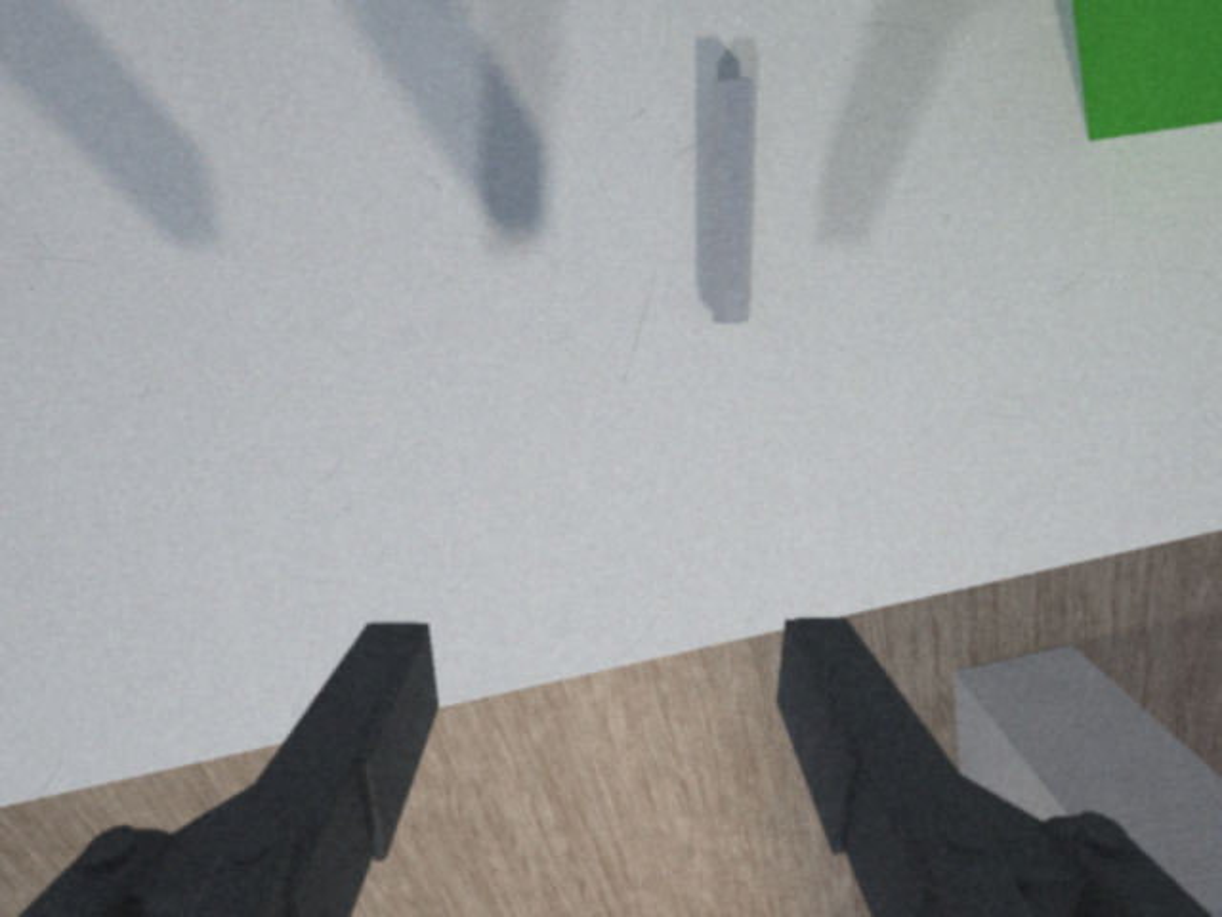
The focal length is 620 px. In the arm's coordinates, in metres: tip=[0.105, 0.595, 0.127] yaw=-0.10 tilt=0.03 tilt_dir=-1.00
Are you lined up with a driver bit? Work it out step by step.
Driver bit: at (732, 199)
Going straight down, the gripper lands at: (601, 503)
Offset right in the picture ≈ 0.031 m
Offset up in the picture ≈ 0.078 m
Picture right, in the arm's axes = (cos(yaw), sin(yaw)) = (cos(-0.10), sin(-0.10)) = (0.995, -0.100)
Picture up, in the arm's axes = (-sin(yaw), cos(yaw)) = (0.100, 0.995)
Move = offset right · picture right + offset up · picture up = 0.031 · (0.995, -0.100) + 0.078 · (0.100, 0.995) = (0.039, 0.075) m
Target = tip + move = (0.105, 0.595) + (0.039, 0.075) = (0.144, 0.670) m
Length of the move = √(0.039² + 0.075²) = 0.085 m
Lined up (within 0.02 m)? 0.085 ≥ 0.02, so no
